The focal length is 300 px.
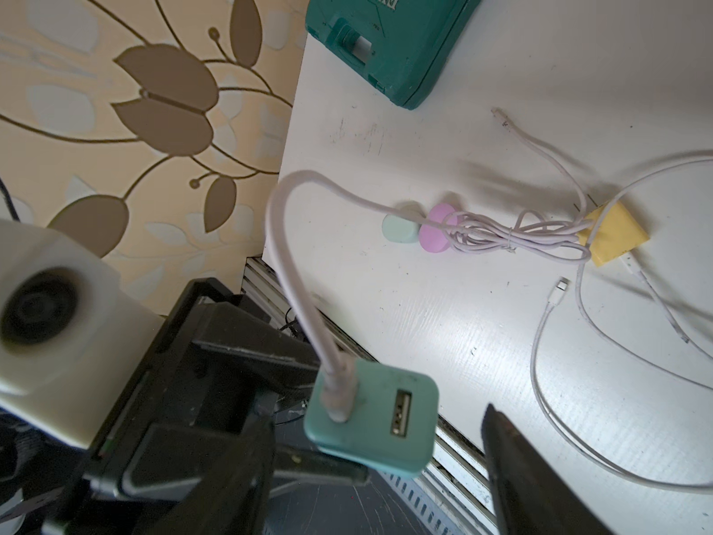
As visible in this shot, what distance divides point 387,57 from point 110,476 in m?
0.409

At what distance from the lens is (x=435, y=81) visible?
36.6 cm

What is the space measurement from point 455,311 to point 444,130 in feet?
0.682

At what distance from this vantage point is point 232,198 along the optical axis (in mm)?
628

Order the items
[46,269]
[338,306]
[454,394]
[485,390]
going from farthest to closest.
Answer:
1. [338,306]
2. [454,394]
3. [485,390]
4. [46,269]

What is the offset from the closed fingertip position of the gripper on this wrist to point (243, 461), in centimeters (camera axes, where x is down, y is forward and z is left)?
(-0.3, -1.7, 3.5)

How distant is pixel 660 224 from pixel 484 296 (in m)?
0.160

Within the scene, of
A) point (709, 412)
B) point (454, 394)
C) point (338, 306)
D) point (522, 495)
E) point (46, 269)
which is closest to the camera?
point (522, 495)

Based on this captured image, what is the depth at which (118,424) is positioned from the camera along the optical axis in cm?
13.3

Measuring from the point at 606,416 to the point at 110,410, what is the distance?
0.369 metres

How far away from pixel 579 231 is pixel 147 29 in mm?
607

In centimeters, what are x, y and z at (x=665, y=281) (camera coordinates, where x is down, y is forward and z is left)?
(1.1, 23.4, -25.9)

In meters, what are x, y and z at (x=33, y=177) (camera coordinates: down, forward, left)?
(-0.116, 0.442, 0.445)

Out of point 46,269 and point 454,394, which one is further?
point 454,394

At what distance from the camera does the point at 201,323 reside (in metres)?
0.155

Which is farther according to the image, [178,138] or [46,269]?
[178,138]

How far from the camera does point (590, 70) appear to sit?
262mm

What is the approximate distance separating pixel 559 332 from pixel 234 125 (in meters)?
0.599

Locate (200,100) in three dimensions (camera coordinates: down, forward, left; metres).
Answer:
(-0.264, 0.521, 0.262)

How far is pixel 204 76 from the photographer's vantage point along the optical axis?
1.676 feet

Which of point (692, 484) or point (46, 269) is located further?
point (692, 484)

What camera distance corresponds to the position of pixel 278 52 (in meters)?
0.565

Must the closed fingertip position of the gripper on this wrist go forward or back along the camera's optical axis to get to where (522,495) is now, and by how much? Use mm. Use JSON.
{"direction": "back", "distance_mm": 23}

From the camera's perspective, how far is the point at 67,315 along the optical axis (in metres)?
0.117

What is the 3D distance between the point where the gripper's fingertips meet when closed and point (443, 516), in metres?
0.386

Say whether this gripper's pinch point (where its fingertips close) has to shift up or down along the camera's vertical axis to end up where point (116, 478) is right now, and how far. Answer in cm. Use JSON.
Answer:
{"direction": "down", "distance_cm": 2.3}

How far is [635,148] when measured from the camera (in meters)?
0.243
